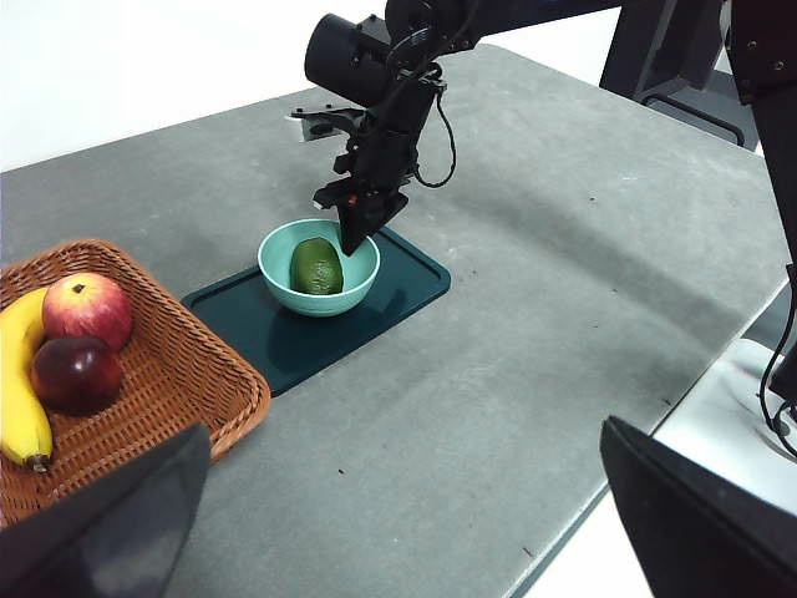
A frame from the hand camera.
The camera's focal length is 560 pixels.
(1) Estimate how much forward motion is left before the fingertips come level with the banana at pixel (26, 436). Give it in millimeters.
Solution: 250 mm
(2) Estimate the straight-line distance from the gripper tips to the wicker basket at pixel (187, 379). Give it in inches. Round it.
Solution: 17 in
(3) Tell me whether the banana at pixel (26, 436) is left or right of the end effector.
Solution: left
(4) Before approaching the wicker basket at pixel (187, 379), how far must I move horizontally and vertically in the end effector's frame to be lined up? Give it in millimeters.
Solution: left: 194 mm and down: 168 mm
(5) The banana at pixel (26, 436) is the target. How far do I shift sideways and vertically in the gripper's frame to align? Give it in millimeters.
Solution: left: 281 mm and down: 170 mm
